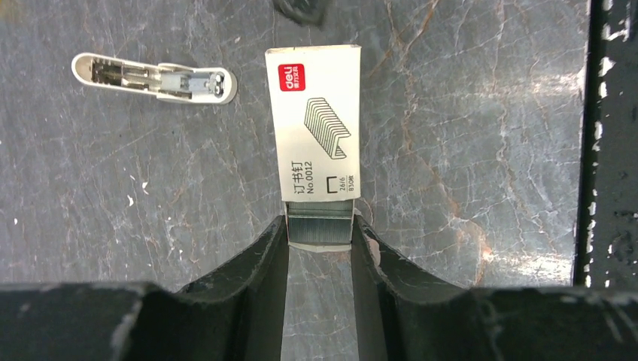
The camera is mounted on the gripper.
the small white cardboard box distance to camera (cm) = 10.2
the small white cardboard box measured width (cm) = 2.9
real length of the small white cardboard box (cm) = 5.4
